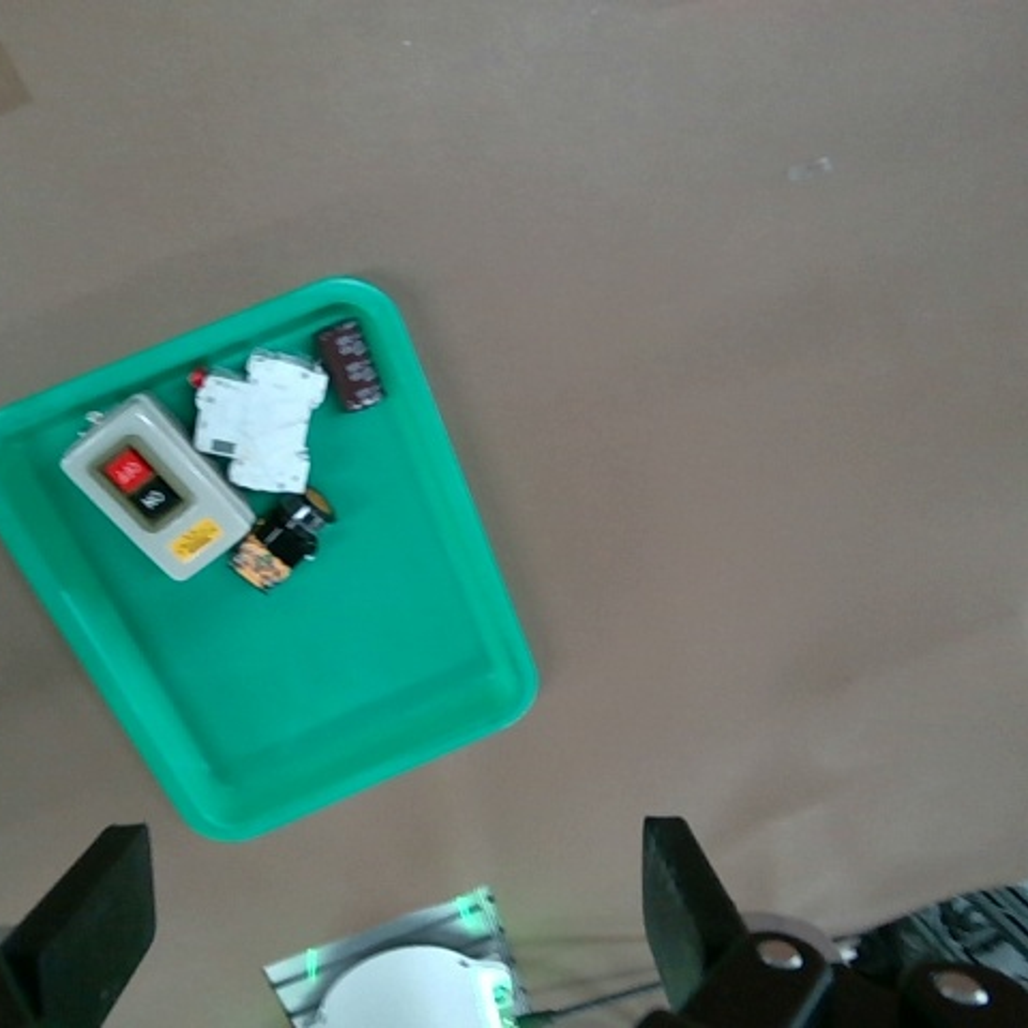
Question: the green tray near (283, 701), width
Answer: about 26.1 cm

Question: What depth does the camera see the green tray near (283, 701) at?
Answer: about 58.4 cm

